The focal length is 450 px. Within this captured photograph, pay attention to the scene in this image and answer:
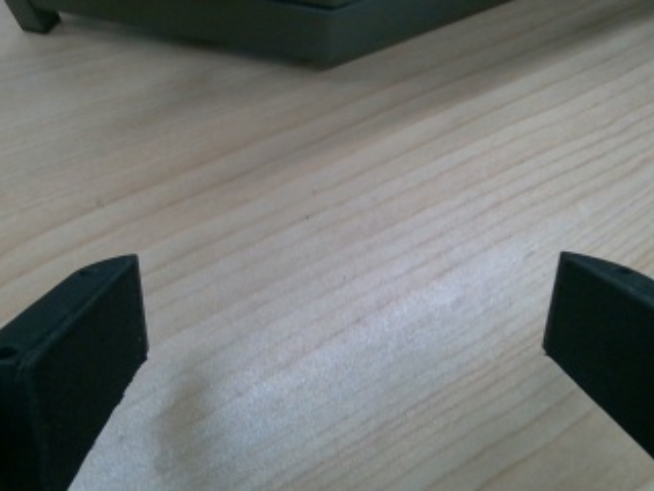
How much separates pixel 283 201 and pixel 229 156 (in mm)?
28

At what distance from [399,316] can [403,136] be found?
0.239ft

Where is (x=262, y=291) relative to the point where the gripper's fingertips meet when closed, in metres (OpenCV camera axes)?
(-0.021, 0.006, 0.019)

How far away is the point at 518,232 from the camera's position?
15.1 centimetres

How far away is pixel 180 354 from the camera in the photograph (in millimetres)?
120

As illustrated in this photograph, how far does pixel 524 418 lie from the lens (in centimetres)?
12.0

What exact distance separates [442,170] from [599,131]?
2.75 inches

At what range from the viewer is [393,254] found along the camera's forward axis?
144mm

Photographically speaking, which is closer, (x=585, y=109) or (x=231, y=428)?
(x=231, y=428)

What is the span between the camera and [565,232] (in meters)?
0.152

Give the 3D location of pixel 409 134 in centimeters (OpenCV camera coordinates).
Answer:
(3.1, -4.2, 17.2)

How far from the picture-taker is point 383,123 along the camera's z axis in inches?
6.81

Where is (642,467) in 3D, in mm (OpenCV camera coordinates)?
(77, 55, 114)

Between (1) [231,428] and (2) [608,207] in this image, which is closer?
(1) [231,428]

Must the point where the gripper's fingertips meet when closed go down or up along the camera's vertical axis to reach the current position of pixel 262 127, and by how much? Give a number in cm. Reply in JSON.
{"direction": "up", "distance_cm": 5.2}

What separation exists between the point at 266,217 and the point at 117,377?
7.7 centimetres

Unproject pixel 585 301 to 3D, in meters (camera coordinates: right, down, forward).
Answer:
(0.048, 0.011, 0.086)

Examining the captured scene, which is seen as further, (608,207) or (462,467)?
(608,207)

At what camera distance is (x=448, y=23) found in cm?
21.4

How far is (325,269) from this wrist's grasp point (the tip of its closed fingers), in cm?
2.6

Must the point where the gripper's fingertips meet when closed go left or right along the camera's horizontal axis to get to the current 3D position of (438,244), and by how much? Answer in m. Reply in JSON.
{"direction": "right", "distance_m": 0.034}

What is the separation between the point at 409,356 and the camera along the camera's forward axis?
127 millimetres

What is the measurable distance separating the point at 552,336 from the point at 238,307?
8.0 centimetres

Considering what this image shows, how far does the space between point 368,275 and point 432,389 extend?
38 mm

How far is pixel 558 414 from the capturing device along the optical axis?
12.1 centimetres
